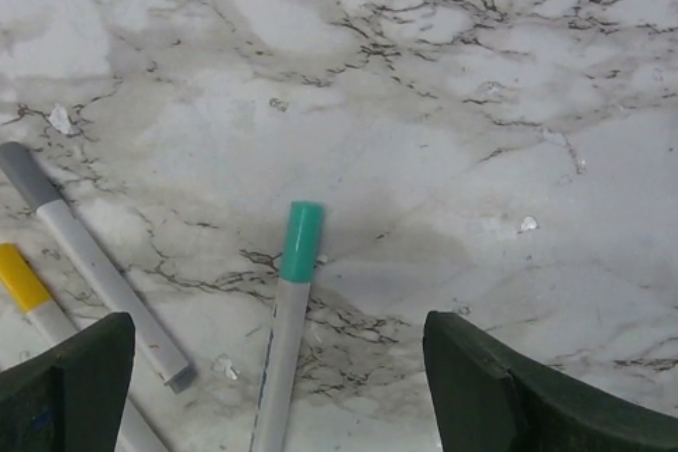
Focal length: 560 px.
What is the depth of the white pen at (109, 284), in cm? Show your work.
Real size ~ 12.4 cm
Endpoints: (2, 144), (188, 387)
Apparent size = sqrt((188 - 2)**2 + (387 - 144)**2) = 306 px
Distance = focal length * real size / apparent size = 560 * 12.4 / 306 = 22.7 cm
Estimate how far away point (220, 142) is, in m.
0.220
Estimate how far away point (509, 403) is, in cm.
9.1
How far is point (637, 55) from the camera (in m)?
0.202
